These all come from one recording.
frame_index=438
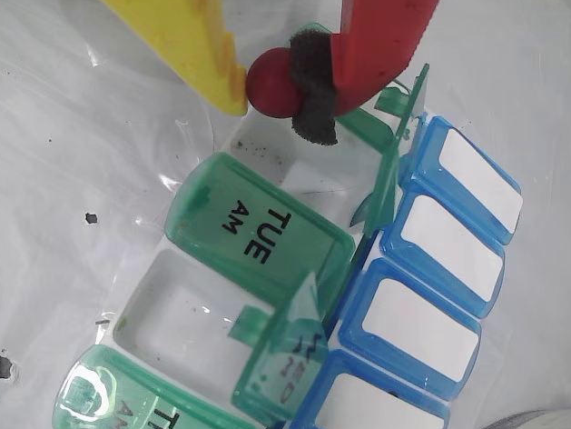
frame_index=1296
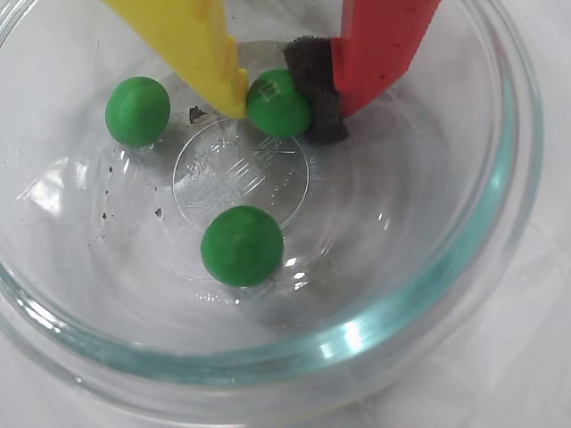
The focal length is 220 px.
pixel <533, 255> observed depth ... 11.0 centimeters
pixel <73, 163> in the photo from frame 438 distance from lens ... 12.5 centimeters
